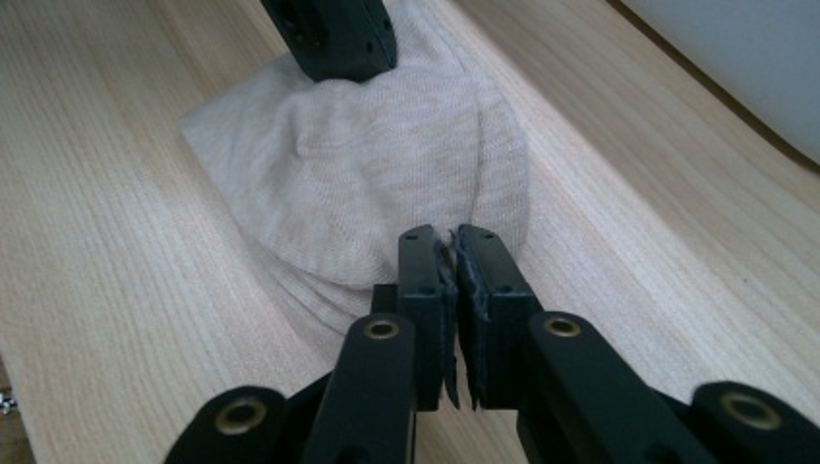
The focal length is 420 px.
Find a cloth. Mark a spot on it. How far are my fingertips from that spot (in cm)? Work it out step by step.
Where the fingertips would meet: pixel (442, 256), depth ≈ 11.2 cm
Cloth: pixel (345, 161), depth ≈ 9.9 cm
Forward = object depth − fingertip depth = 9.9 − 11.2 = -1.3 cm
Right of the fingertips ≈ -2.4 cm
Down from the fingertips ≈ -2.3 cm
Distance = √(forward² + right² + down²) = √((-1.3)² + (-2.4)² + (-2.3)²) = 3.6 cm
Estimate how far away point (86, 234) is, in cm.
12.6
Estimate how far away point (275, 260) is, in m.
0.12
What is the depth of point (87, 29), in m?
0.15
